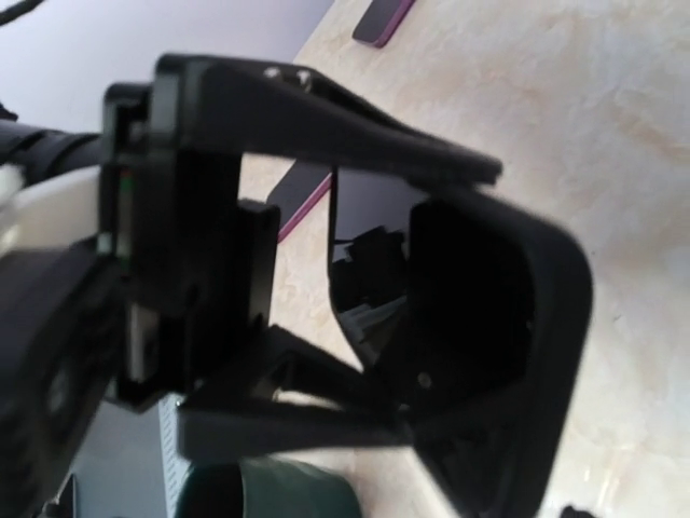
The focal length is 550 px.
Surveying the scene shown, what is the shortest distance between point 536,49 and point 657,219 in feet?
0.53

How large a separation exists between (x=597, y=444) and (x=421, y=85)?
1.011ft

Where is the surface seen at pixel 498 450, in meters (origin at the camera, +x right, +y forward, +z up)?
(0.032, 0.106, -0.039)

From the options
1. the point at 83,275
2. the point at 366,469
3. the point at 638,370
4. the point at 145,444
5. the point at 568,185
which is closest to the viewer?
the point at 83,275

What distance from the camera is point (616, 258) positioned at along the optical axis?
0.25 meters

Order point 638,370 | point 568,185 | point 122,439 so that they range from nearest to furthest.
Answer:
point 638,370
point 568,185
point 122,439

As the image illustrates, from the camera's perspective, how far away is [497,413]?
0.11m

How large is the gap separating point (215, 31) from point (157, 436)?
0.51 meters

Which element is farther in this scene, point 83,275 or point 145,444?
point 145,444

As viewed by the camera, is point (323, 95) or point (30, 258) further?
point (323, 95)

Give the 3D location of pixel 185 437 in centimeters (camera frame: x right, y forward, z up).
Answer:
(-4.6, 15.6, -5.3)

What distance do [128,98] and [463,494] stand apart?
0.13 metres

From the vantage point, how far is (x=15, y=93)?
64.5 cm

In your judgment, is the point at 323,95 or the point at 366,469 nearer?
the point at 323,95

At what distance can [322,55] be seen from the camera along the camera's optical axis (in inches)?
24.14

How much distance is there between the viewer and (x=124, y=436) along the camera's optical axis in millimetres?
668

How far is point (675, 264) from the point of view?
0.723ft

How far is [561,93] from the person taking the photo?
31.0 cm

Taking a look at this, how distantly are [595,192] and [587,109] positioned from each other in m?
0.06

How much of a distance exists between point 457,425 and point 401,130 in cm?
8.1

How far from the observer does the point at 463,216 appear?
12.5cm

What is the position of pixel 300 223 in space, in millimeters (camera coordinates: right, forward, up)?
(-37, 504, 32)

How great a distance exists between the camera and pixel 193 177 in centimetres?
13.9
